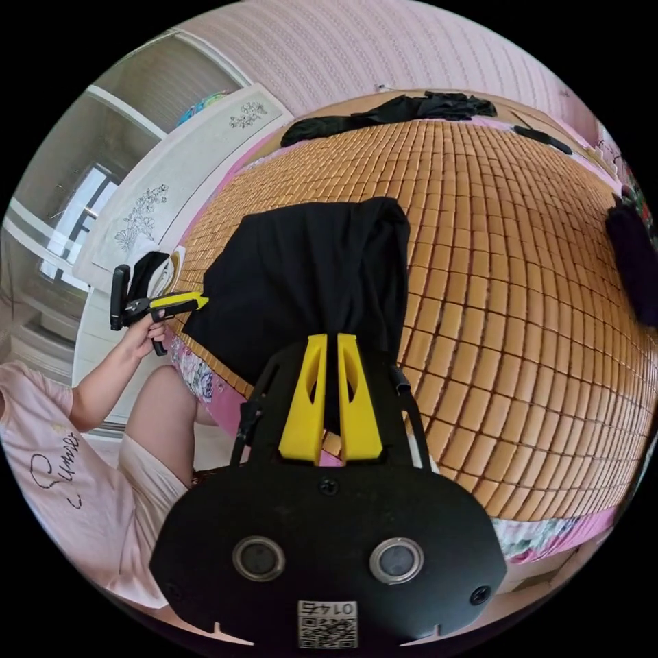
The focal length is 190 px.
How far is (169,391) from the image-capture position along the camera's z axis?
0.413 m

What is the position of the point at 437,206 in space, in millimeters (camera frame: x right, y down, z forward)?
(176, -212, 239)

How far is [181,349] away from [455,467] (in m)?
0.621

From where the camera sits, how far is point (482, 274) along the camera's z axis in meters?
0.183

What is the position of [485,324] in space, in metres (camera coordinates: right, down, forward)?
(0.173, -0.014, 0.170)

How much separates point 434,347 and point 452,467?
131mm

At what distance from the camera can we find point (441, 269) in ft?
0.691

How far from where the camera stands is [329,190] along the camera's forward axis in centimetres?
36.0

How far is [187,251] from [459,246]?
1003 mm

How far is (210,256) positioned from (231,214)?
20.7cm

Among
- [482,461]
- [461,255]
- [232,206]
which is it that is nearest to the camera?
[482,461]

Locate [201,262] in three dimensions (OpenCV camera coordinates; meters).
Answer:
(-0.431, -0.252, 0.534)

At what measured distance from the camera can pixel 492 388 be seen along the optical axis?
151 millimetres

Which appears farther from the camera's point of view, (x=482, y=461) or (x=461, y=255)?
(x=461, y=255)

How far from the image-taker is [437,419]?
169 millimetres

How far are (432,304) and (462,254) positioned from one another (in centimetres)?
8.8

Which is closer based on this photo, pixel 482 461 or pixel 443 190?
pixel 482 461

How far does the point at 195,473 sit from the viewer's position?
15.12 inches

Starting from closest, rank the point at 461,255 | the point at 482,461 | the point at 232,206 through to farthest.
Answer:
the point at 482,461 < the point at 461,255 < the point at 232,206

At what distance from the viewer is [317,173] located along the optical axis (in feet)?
1.356

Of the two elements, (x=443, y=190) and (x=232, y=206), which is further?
(x=232, y=206)

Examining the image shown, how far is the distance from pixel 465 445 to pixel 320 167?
0.679 m

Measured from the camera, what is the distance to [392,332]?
0.652ft
